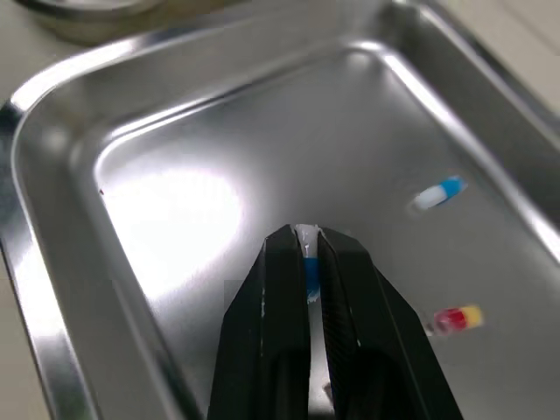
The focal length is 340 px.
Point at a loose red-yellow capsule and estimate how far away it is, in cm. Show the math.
Location: (459, 319)
Endpoints: (433, 325), (481, 312)
Apparent size = √((481 − 433)² + (325 − 312)²) = 50 px
True size ≈ 1.9 cm
Distance from the camera = focal length × true size ÷ apparent size = 340 × 1.9 ÷ 50 = 12.9 cm
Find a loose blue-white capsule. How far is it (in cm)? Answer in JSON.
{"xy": [437, 195], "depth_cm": 14.8}
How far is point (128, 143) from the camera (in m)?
0.150
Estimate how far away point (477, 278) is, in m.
0.140
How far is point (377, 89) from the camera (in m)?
0.176
